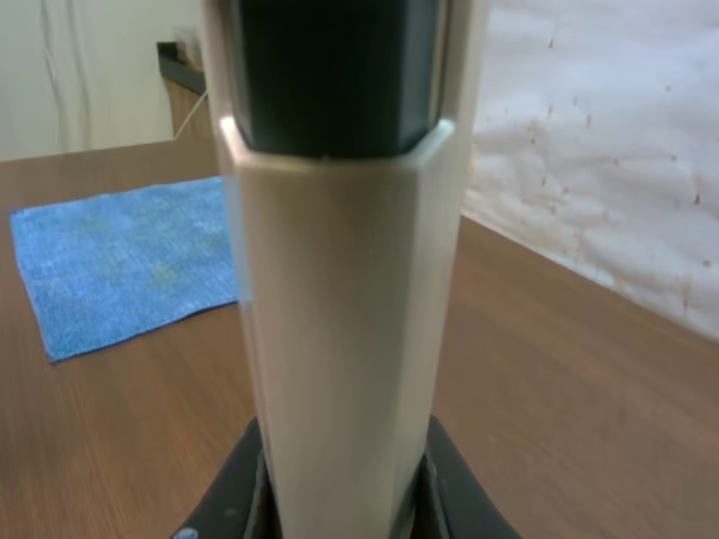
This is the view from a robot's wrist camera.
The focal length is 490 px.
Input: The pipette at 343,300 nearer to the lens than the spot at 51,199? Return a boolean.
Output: True
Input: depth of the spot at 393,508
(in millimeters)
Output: 68 mm.
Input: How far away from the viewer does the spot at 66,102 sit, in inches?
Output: 53.6 in.
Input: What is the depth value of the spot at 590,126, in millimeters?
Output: 493 mm.
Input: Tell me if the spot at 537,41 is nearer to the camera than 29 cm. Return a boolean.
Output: False
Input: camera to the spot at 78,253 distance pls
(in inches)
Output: 19.2 in.
